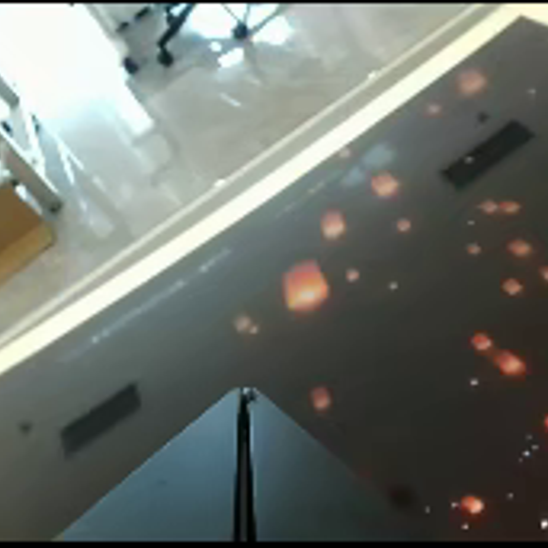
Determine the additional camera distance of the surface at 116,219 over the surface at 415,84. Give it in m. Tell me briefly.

Roughly 2.106 m.

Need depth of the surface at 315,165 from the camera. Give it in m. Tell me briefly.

Roughly 0.982 m.

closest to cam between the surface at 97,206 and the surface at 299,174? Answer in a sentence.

That's the surface at 299,174.

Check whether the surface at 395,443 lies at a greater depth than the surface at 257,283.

no

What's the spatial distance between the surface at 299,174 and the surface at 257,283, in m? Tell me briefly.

Somewhere around 0.179 m.

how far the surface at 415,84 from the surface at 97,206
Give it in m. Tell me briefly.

About 2.455 m, straight-line.

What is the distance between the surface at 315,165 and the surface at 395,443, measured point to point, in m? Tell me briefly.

Best guess: 0.444 m.

